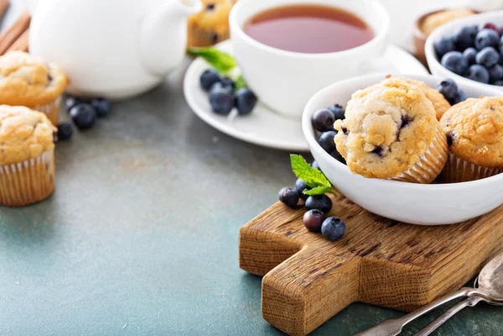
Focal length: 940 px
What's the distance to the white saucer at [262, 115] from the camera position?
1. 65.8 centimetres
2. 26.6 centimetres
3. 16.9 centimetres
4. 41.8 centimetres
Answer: 1.
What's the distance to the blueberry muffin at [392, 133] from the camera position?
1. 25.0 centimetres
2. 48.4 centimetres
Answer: 2.
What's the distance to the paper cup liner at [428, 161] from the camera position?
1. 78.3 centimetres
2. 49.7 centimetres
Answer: 2.
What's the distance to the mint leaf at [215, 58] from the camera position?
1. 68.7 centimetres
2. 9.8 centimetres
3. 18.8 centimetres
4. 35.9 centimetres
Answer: 1.
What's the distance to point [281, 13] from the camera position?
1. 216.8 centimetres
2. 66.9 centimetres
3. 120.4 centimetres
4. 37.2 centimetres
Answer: 2.
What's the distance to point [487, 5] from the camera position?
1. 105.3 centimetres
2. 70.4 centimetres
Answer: 2.
